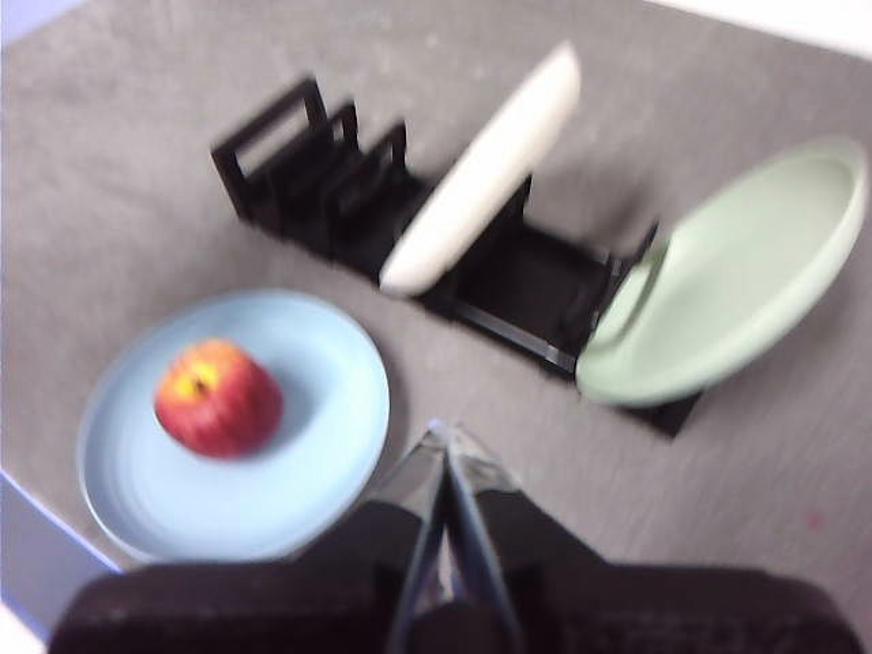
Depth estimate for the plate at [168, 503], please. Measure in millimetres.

approx. 391 mm

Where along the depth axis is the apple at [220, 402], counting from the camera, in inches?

approx. 14.3 in

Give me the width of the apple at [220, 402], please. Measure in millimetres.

approx. 75 mm

